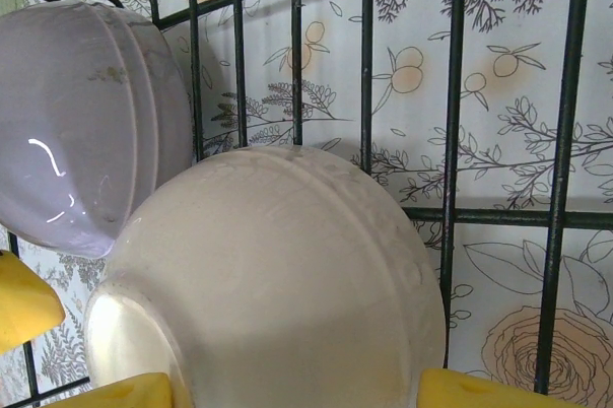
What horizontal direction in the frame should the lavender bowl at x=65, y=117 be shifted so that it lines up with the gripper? right
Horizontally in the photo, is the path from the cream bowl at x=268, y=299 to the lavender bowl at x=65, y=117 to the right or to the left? left
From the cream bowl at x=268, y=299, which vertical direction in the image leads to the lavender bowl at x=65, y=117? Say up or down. up
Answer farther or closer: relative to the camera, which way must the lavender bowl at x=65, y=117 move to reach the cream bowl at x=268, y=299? closer
